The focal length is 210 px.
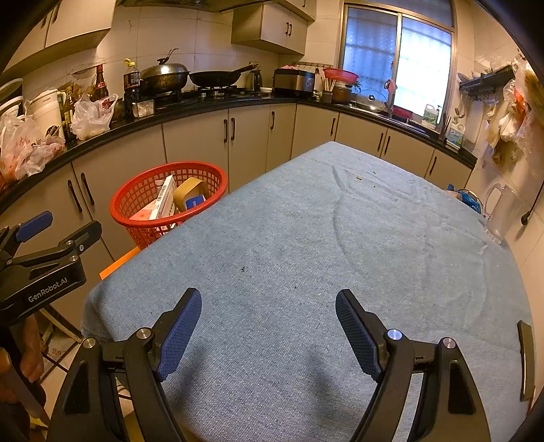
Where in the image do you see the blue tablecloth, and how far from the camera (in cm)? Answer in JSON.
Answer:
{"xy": [323, 255], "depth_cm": 22.9}

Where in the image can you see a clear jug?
(503,211)

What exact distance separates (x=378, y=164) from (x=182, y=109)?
2.525ft

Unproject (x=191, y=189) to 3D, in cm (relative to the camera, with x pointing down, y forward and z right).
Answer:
(-8.1, 34.9, -13.6)

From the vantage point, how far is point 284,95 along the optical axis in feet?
4.598

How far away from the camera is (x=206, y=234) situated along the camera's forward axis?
0.238m

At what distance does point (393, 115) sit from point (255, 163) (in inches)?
52.03

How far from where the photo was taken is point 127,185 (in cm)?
31.8

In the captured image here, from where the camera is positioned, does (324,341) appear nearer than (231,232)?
Yes

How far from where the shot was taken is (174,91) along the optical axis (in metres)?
0.835

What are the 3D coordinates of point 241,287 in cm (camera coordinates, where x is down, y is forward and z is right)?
(4.9, 18.8, -2.5)

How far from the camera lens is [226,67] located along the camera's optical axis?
1271 mm

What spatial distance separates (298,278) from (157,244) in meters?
0.162

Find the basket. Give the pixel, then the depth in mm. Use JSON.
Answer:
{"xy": [143, 201], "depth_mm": 364}

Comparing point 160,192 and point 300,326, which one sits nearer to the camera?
point 300,326

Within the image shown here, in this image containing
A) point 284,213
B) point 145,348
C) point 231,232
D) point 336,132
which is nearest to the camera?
point 145,348

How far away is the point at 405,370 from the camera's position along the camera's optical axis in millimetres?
50

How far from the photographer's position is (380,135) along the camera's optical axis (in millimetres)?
1193

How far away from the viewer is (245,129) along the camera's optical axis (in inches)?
43.47

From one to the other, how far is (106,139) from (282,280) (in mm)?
735
